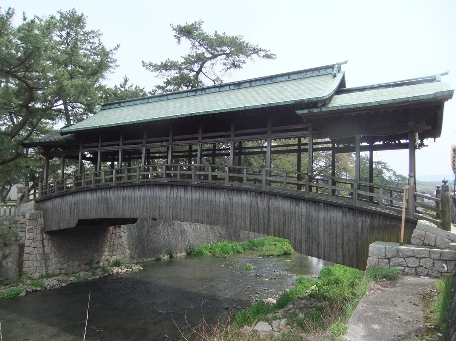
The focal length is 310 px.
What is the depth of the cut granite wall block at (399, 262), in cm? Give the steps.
Endpoints: (389, 261), (406, 262)
Actual size ≈ 33.7 cm
Size in pixels = √((406 - 389)² + (262 - 261)²) = 17 px
Depth = focal length · actual size / size in pixels = 310 · 33.7 / 17 = 614.5 cm
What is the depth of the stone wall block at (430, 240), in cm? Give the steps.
Endpoints: (430, 232), (427, 245)
Actual size ≈ 27.6 cm
Size in pixels = √((430 - 427)² + (245 - 232)²) = 13 px
Depth = focal length · actual size / size in pixels = 310 · 27.6 / 13 = 658.2 cm
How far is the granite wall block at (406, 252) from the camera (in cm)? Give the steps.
Endpoints: (398, 252), (414, 252)
Actual size ≈ 32.0 cm
Size in pixels = 414 - 398 = 16 px
Depth = focal length · actual size / size in pixels = 310 · 32.0 / 16 = 620.0 cm
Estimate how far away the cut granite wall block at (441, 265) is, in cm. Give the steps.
Endpoints: (433, 266), (447, 266)
Actual size ≈ 26.9 cm
Size in pixels = 447 - 433 = 14 px
Depth = focal length · actual size / size in pixels = 310 · 26.9 / 14 = 595.6 cm
